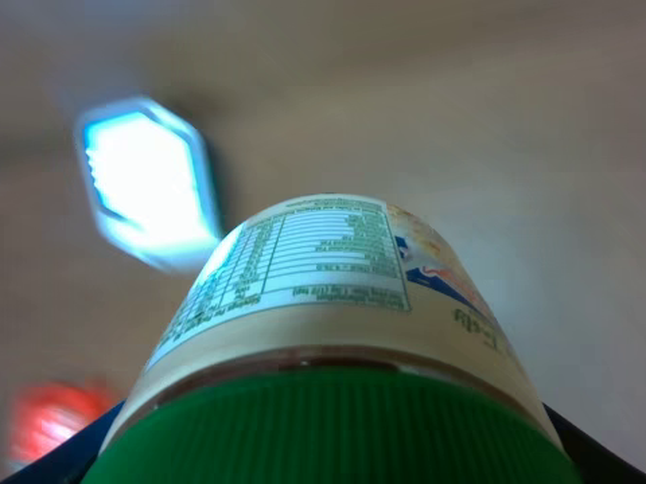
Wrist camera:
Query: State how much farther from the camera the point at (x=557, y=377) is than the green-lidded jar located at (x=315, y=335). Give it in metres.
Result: 0.249m
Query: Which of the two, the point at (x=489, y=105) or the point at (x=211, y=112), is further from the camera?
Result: the point at (x=211, y=112)
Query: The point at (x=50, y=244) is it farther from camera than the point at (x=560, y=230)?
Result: yes
